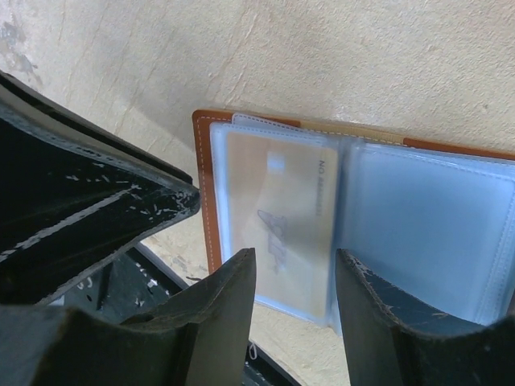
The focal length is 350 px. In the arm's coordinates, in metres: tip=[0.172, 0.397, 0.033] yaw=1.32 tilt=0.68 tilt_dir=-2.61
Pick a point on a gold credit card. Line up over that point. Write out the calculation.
Gold credit card: at (281, 174)
Spot straight below the gripper: (309, 246)
Gap right in the image ≈ -0.013 m
Gap up in the image ≈ 0.033 m
Image right, in the arm's axes = (cos(yaw), sin(yaw)) = (cos(1.32), sin(1.32)) = (0.248, 0.969)
Image up, in the arm's axes = (-sin(yaw), cos(yaw)) = (-0.969, 0.248)
Move = gap right × image right + gap up × image up = -0.013 × (0.248, 0.969) + 0.033 × (-0.969, 0.248) = (-0.035, -0.004) m
New position = tip + move = (0.172, 0.397) + (-0.035, -0.004) = (0.137, 0.393) m
Distance to move = √((-0.035)² + (-0.004)²) = 0.035 m
Lined up before moving (within 0.02 m)? 0.035 ≥ 0.02, so no
